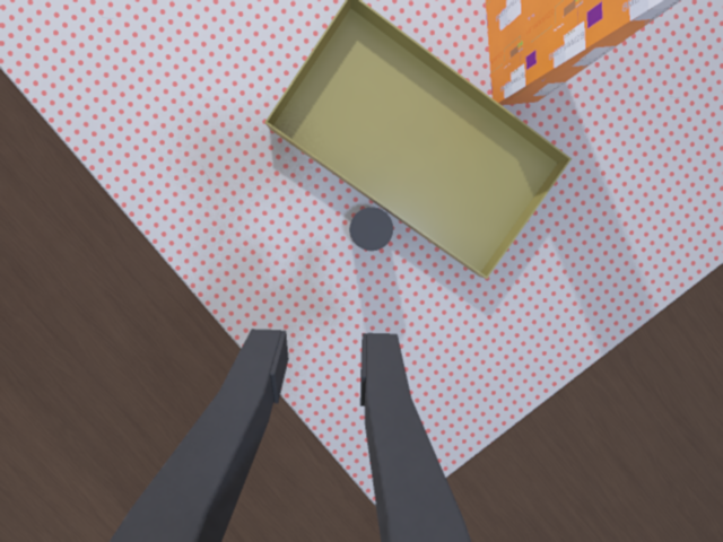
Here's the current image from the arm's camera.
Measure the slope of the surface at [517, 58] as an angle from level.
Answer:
around 79 deg
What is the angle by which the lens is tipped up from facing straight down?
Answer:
around 5 deg
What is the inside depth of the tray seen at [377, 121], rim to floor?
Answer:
around 0.019 meters
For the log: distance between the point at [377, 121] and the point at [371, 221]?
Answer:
around 0.103 meters
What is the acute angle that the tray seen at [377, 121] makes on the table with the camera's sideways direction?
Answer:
around 35 deg
